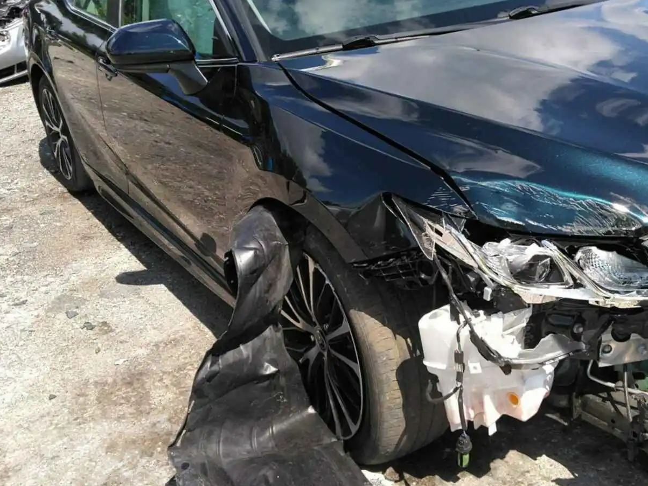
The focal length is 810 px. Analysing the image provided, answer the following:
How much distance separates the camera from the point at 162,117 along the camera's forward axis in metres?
3.17

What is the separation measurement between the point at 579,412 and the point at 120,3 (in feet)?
8.99

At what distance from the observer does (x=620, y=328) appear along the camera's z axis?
182 centimetres

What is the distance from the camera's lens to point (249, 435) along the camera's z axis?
8.14 ft

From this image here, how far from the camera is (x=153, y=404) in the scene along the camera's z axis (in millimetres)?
3139

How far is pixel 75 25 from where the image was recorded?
167 inches

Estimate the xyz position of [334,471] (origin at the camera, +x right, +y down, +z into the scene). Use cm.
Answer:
(3, 64, 234)

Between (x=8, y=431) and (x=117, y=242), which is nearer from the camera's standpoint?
(x=8, y=431)

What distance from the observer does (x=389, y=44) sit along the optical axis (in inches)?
104

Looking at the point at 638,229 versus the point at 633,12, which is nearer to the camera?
the point at 638,229

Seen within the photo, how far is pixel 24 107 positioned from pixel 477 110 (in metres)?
7.00

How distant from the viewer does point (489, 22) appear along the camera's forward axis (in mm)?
2795

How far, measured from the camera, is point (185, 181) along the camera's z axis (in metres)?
3.14

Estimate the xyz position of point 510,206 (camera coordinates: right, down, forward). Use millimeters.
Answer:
(438, -86, 1877)

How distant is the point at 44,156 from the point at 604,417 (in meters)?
5.35

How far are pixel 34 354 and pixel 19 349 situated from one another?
4.2 inches

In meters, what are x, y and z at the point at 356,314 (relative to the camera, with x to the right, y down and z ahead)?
(0.09, 0.19, 2.23)

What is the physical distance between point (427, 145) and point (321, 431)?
95 cm

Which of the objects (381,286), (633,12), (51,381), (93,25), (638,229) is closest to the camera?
(638,229)

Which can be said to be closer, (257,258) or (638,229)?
(638,229)

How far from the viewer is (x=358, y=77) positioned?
2380 mm

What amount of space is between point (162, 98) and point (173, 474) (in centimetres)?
136

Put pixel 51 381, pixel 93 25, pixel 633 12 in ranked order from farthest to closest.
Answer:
pixel 93 25 → pixel 51 381 → pixel 633 12
